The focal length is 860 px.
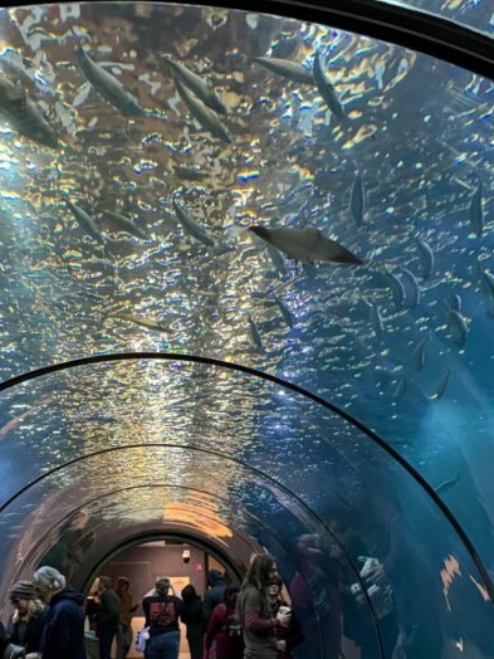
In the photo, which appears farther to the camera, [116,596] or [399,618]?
[116,596]

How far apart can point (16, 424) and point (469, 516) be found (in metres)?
4.40

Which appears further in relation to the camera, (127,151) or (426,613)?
(426,613)

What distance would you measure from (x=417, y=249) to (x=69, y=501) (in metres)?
9.26

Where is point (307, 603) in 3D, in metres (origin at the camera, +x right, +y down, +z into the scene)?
(0.86, 3.83, 11.78)

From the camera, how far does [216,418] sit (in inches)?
363

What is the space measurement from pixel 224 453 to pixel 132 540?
1224 cm

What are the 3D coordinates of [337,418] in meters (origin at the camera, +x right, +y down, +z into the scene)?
(0.76, 0.76, 7.37)

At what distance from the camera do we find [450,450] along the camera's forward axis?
20.2ft

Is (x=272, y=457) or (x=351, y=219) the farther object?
(x=272, y=457)

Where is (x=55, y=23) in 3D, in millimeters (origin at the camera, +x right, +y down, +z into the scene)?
(-721, -1131, 3345)

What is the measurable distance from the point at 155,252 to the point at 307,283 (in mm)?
1039

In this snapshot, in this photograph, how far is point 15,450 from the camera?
8.86m

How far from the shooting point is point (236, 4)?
2630mm

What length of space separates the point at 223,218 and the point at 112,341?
2225mm

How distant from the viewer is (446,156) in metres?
4.33

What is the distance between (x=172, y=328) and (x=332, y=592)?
5.27 metres

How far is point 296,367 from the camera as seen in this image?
23.1ft

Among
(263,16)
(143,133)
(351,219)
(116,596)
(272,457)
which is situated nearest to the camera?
(263,16)

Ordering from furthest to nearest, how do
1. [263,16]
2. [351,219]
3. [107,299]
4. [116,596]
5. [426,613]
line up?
[116,596] → [426,613] → [107,299] → [351,219] → [263,16]

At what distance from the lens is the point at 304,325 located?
20.6 feet

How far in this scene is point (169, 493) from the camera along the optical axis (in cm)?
1592

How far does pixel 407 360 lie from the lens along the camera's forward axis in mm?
6043
